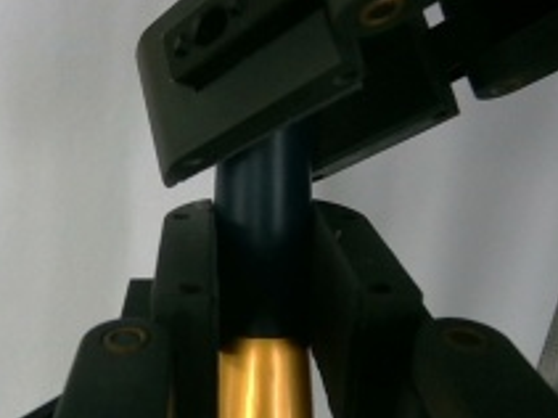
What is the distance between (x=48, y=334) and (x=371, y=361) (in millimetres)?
155

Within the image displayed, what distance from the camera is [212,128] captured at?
85 mm

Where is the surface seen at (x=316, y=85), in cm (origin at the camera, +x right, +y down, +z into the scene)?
(0.4, -1.5, 7.3)

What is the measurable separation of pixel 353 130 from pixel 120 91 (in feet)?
0.319

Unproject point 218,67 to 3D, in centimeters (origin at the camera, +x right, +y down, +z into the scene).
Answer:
(-0.9, -2.0, 7.9)

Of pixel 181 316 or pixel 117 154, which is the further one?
pixel 117 154

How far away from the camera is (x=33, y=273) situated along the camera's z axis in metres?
0.190

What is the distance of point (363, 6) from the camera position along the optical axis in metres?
0.073

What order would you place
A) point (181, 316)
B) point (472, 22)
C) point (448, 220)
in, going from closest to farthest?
1. point (181, 316)
2. point (472, 22)
3. point (448, 220)

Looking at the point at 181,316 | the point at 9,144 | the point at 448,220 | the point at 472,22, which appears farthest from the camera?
the point at 448,220

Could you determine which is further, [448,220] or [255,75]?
[448,220]

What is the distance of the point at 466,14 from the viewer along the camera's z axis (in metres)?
0.104

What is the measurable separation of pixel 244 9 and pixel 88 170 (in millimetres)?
122

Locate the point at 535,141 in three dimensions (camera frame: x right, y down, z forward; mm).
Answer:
(83, -22, 197)

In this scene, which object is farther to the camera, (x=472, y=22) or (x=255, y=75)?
(x=472, y=22)

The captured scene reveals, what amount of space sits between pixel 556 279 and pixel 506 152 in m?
0.049

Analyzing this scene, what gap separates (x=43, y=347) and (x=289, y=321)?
14.1 centimetres

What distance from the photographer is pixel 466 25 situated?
104 millimetres

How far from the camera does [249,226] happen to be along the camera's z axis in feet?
0.285

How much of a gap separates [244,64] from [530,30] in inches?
1.95

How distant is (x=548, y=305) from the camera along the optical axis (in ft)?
0.691

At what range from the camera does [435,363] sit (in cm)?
6.5

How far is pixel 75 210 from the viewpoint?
187mm
